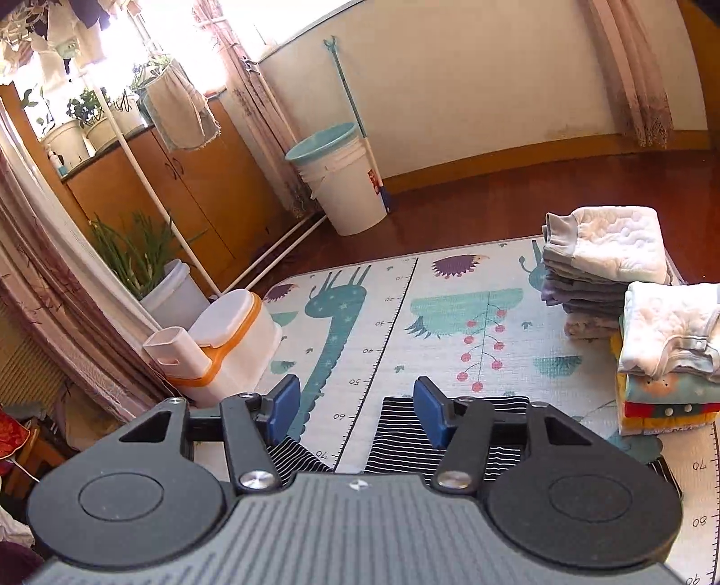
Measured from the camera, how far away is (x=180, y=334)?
2.648 feet

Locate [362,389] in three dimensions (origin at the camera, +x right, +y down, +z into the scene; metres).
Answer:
(0.017, 0.205, 0.785)

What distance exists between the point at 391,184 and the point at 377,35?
798mm

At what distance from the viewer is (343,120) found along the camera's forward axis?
151.8cm

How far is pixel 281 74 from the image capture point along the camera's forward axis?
143.6 cm

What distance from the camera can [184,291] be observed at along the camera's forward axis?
1.151m

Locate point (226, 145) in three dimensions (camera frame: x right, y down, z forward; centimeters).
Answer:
(-73.8, -90.8, 168.0)

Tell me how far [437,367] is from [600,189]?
0.930 metres

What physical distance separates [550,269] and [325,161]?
42.41 inches

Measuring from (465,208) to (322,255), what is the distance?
65.9 centimetres

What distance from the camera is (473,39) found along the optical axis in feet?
3.361

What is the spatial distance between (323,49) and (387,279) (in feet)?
3.899

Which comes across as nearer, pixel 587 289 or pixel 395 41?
pixel 587 289

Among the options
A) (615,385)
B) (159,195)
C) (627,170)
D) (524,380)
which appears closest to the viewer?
(615,385)

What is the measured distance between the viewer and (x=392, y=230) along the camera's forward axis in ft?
4.566

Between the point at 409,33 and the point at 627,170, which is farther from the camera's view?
the point at 409,33

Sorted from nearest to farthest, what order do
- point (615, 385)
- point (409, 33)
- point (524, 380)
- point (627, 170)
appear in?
point (615, 385)
point (524, 380)
point (627, 170)
point (409, 33)

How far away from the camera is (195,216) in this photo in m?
1.545

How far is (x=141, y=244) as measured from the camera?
1250mm

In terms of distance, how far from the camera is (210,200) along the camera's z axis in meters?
1.616

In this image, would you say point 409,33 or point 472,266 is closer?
point 472,266

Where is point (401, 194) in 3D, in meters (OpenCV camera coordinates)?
(0.244, -0.573, 1.689)

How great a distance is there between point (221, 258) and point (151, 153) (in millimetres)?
691
